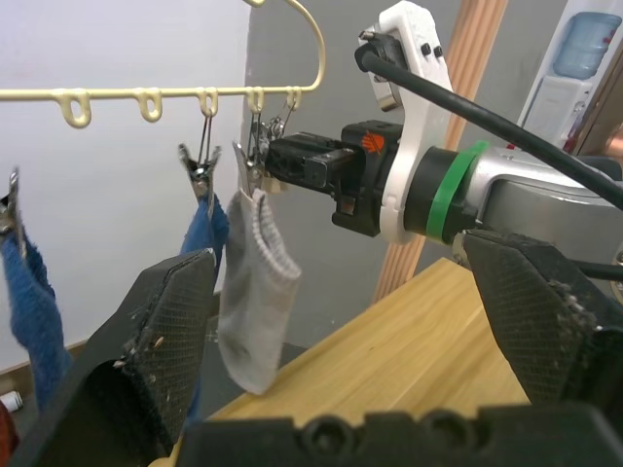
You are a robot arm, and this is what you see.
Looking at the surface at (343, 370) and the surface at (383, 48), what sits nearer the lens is the surface at (383, 48).
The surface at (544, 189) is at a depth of 6.3 inches.
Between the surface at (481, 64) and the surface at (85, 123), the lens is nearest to the surface at (85, 123).
